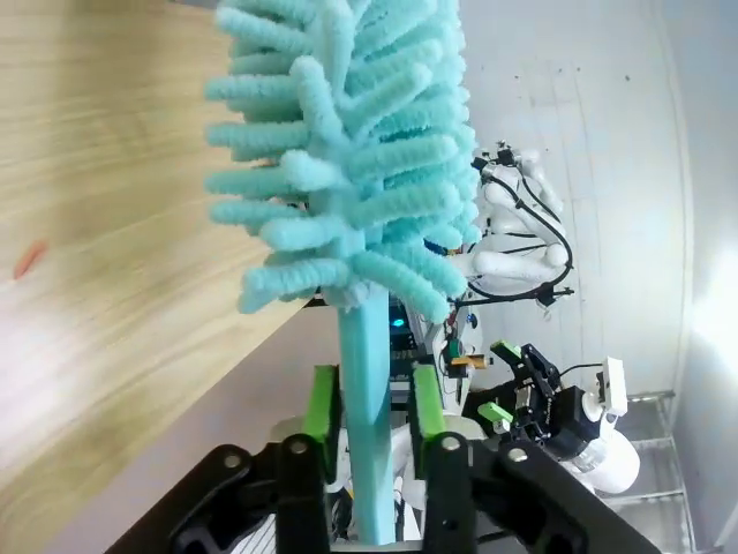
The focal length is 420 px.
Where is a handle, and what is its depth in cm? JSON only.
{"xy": [369, 392], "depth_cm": 12.2}
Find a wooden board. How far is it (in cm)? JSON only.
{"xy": [105, 289], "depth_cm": 13.9}
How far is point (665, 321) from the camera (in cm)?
289.4
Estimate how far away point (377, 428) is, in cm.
12.4
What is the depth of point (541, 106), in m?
2.783
